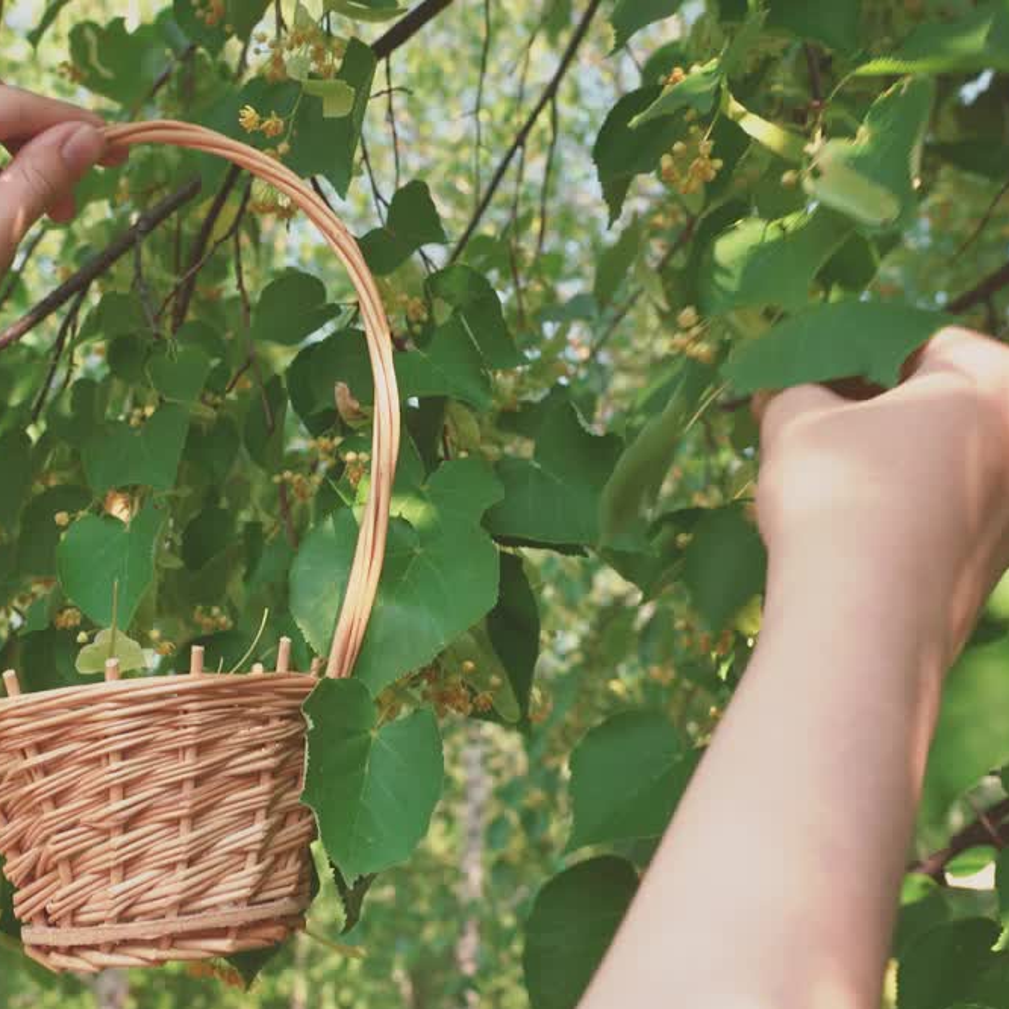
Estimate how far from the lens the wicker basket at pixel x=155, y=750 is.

Roughly 71.4 centimetres

